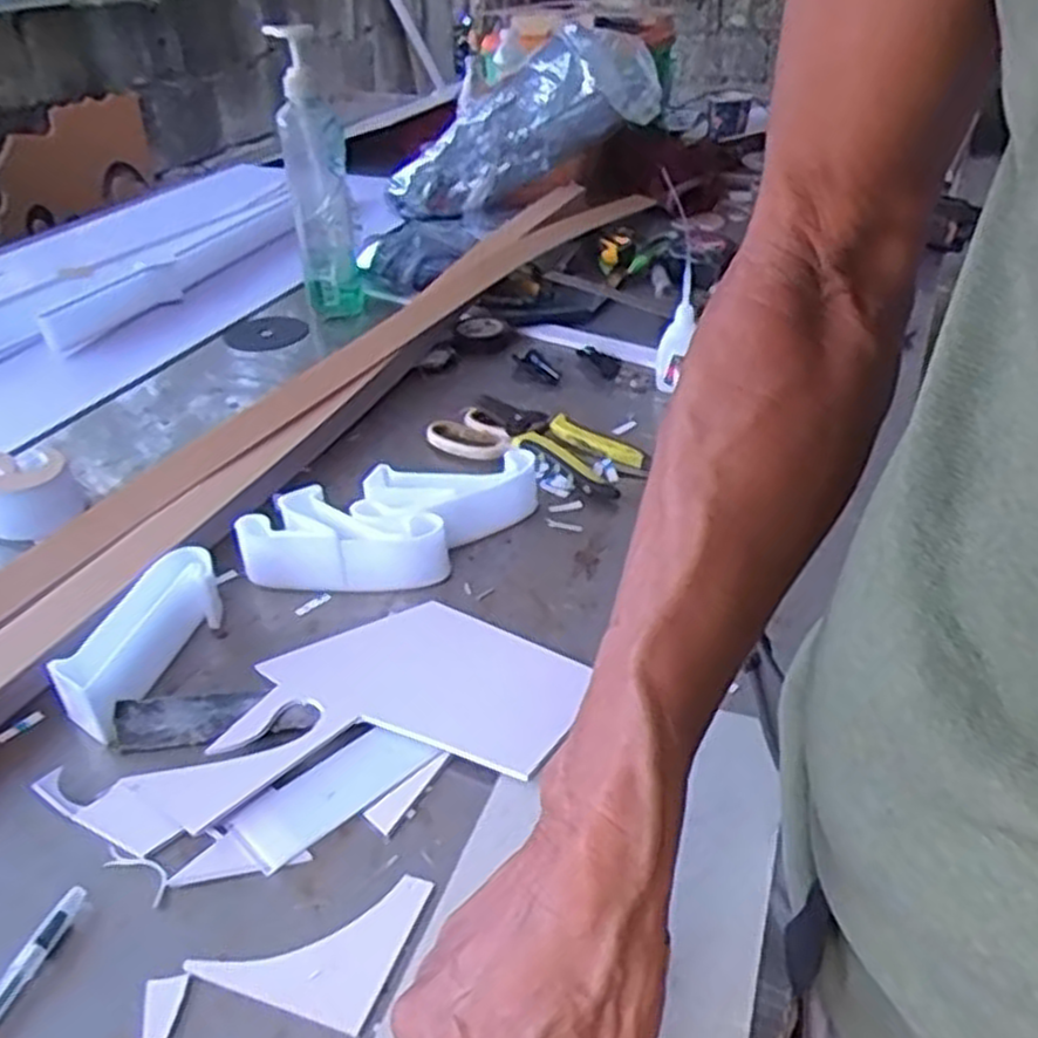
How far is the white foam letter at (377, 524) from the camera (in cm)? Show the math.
Edges: (236, 541), (538, 502)
Real size ≈ 21.0 cm
Size in the image = √((538 − 236)² + (541 − 502)²) = 305 px
Focal length ≈ 890 px
Distance = focal length × real size ÷ size in the image = 890 × 21.0 ÷ 305 = 61.3 cm
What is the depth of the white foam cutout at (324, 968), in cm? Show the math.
Edges: (192, 976), (432, 883)
Real size ≈ 11.3 cm
Size in the image = √((432 − 192)² + (976 − 883)²) = 257 px
Distance = focal length × real size ÷ size in the image = 890 × 11.3 ÷ 257 = 39.1 cm
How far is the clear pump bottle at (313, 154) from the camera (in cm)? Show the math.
Edges: (290, 24), (344, 318)
Real size ≈ 31.3 cm
Size in the image = √((344 − 290)² + (318 − 24)²) = 299 px
Distance = focal length × real size ÷ size in the image = 890 × 31.3 ÷ 299 = 93.2 cm
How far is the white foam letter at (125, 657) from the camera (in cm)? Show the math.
Edges: (213, 565), (66, 713)
Real size ≈ 12.4 cm
Size in the image = √((213 − 66)² + (713 − 565)²) = 209 px
Distance = focal length × real size ÷ size in the image = 890 × 12.4 ÷ 209 = 52.8 cm
